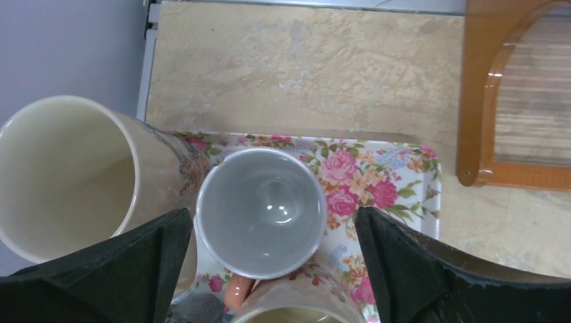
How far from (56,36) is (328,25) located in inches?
9.57

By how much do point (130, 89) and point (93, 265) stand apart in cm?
31.1

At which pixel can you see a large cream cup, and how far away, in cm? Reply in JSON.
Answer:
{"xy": [64, 175], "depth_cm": 19.3}

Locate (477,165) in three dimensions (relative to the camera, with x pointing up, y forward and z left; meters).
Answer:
(-0.001, 0.233, -0.152)

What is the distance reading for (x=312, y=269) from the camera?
0.651 feet

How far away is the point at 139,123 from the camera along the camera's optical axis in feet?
0.589

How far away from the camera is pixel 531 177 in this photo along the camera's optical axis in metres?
0.239

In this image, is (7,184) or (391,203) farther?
(391,203)

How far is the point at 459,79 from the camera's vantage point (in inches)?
10.71

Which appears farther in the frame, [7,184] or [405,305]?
[7,184]

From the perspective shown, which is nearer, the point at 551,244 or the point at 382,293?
the point at 382,293

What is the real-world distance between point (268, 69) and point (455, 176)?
208 millimetres

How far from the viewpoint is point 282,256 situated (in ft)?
0.643

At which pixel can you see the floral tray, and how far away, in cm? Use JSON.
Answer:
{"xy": [396, 179], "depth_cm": 27.1}

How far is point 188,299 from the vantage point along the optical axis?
28.1 cm

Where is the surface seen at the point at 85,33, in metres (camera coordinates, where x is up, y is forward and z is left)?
(0.124, 0.272, 0.194)

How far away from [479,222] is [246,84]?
259 millimetres

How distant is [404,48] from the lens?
279 millimetres

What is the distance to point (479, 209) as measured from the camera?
26.6 centimetres
